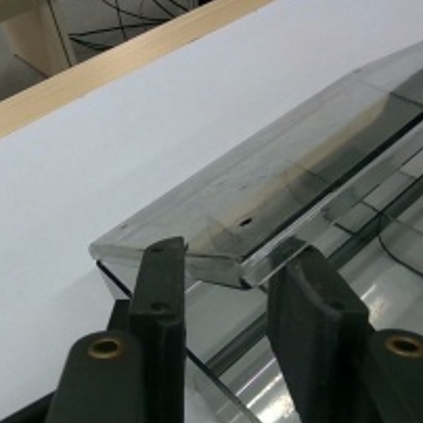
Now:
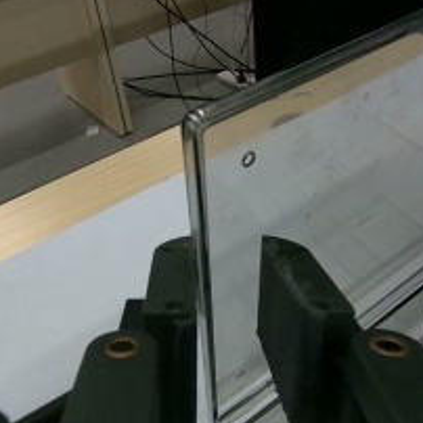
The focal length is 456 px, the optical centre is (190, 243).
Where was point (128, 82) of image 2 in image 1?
[75, 37]
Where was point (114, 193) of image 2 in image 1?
[37, 117]
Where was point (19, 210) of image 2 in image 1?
out of view
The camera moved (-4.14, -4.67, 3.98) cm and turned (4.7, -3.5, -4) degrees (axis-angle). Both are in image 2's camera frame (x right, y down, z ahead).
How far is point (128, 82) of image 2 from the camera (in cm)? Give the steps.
Match in image 1: (75, 37)
Lens distortion: small
Corrected for the turn = (75, 37) rotated by (-4.7, 3.5, 4) degrees = (120, 77)
Shift in x = 120 − 128 = -8 px, too small to triangulate
Depth ≈ 227.4 cm
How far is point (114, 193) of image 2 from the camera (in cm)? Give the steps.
Match in image 1: (37, 117)
Lens distortion: small
Corrected for the turn = (37, 117) rotated by (-4.7, 3.5, 4) degrees = (78, 149)
Shift in y = 149 − 193 = -44 px
Pixels from centre = 149 − 243 = -94 px
Depth = (focal length × move down − pixels from centre × move ahead) ÷ shift = (456 × (-4.67) − (-94) × 3.98) ÷ (-44) = (-2129.52 − (-374.12)) ÷ (-44) = -1755.4 ÷ (-44) = 39.9 cm
